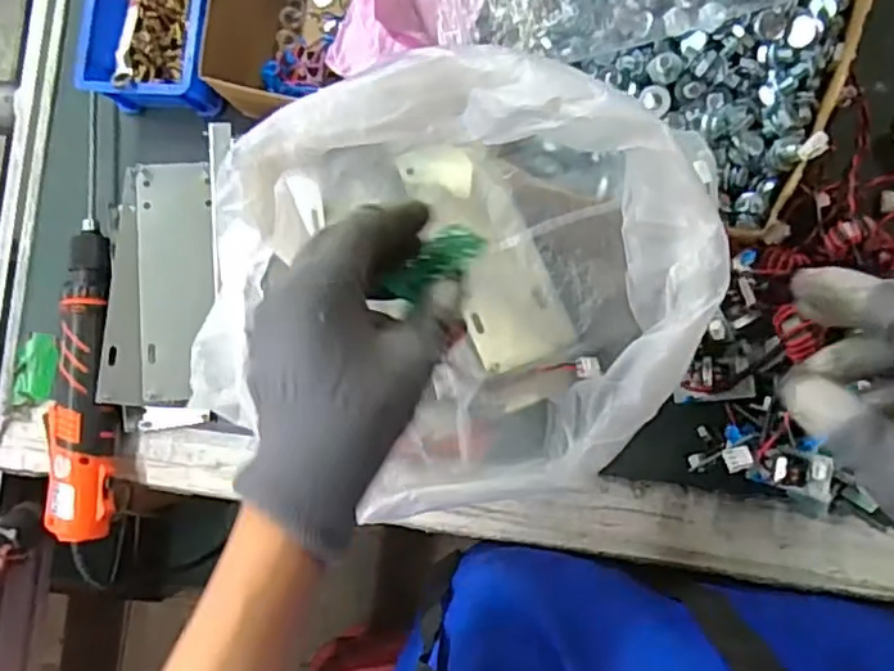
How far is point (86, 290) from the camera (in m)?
0.573
